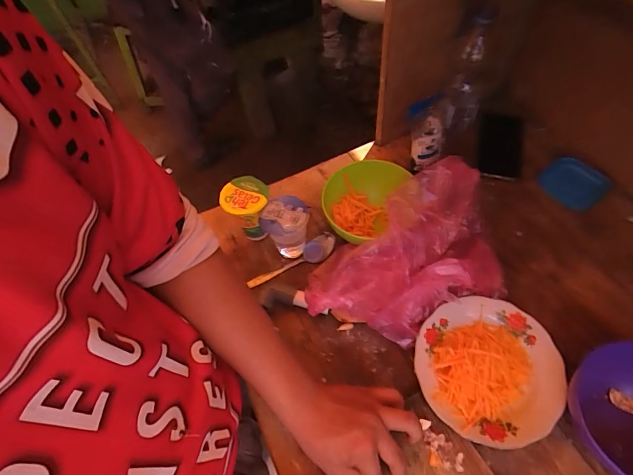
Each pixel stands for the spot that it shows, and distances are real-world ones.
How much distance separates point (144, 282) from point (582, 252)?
0.591 meters

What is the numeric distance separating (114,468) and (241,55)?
1.404m

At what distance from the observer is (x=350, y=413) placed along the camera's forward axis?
393 millimetres

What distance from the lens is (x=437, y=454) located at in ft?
1.403

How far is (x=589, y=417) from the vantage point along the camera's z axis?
44.9 centimetres

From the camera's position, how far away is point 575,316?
1.699 feet

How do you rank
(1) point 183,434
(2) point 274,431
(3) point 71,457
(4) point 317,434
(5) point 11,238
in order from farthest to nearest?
(2) point 274,431, (4) point 317,434, (1) point 183,434, (3) point 71,457, (5) point 11,238

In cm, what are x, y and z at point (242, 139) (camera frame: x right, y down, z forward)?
(-36.4, -48.5, 186.3)

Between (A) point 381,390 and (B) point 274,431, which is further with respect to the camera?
(B) point 274,431

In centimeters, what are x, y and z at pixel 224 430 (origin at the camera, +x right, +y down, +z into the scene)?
(-8.4, 17.7, 34.4)

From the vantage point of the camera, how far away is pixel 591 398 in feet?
1.468

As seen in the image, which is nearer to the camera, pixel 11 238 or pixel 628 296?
pixel 11 238

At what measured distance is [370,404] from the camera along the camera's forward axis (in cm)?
41.1

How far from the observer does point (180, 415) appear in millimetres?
287

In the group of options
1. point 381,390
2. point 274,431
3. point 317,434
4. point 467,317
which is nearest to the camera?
point 317,434

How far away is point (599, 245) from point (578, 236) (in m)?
0.031

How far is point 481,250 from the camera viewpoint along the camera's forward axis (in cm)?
53.2

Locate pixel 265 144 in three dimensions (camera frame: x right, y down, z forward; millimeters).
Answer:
(-250, -459, 1863)

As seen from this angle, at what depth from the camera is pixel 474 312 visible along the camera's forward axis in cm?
51.7

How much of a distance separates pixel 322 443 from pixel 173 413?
6.84 inches

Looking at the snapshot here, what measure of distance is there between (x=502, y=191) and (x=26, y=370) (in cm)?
64.3

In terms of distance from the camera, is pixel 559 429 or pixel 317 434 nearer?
pixel 317 434

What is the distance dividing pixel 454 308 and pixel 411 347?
86 millimetres
